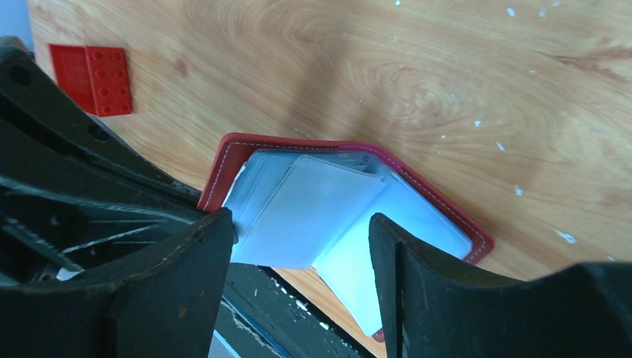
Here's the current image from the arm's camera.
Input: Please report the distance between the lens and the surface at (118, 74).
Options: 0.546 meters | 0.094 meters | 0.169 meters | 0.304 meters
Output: 0.304 meters
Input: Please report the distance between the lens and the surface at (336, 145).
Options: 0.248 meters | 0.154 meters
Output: 0.154 meters
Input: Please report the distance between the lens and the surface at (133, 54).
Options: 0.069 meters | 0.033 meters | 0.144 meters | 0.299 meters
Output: 0.299 meters
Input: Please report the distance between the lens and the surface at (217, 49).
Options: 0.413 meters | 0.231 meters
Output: 0.231 meters
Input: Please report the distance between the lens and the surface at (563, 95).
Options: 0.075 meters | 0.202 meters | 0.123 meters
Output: 0.123 meters
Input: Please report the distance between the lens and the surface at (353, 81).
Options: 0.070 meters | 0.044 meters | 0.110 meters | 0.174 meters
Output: 0.174 meters
